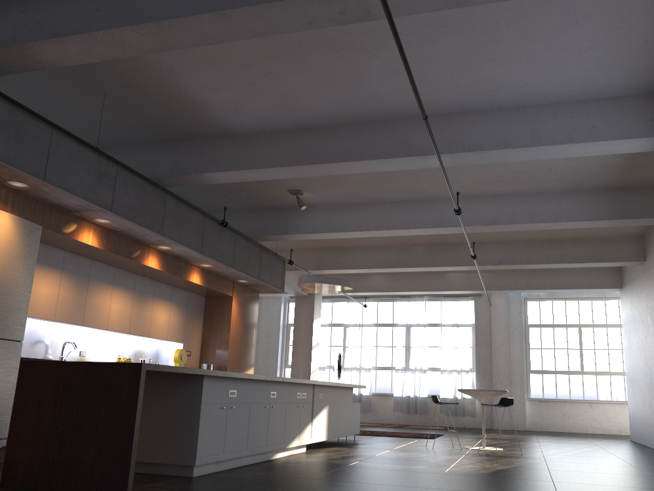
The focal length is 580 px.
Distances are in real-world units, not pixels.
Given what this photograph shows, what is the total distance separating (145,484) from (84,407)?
3.01ft

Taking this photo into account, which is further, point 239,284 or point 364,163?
point 239,284

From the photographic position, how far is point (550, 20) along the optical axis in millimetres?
4957

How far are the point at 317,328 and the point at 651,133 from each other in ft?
36.6

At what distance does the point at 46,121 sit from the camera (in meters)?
5.82

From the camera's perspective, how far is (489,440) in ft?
37.8

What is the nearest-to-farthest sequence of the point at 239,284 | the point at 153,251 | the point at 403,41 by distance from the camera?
the point at 403,41
the point at 153,251
the point at 239,284

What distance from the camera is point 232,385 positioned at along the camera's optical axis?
5.98 metres

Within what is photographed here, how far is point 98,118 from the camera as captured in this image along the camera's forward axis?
728 cm

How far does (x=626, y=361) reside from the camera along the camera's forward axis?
522 inches

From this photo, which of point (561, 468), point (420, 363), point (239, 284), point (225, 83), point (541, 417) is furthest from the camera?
point (420, 363)

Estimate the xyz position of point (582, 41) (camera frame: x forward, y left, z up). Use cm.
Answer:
(520, -232, 185)

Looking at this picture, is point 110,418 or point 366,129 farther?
point 366,129

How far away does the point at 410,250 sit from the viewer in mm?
12418

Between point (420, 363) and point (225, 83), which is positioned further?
point (420, 363)

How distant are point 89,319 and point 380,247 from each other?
6519 mm

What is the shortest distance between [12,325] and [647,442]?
11269mm

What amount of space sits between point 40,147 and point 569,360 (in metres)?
14.8

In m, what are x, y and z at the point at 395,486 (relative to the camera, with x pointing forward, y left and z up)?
(5.15, -0.62, -2.16)

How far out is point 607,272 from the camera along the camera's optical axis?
539 inches

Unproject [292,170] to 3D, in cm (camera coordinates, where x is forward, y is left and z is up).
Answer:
(726, 43, 93)

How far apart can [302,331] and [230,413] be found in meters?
9.77

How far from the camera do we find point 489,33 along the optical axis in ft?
17.0
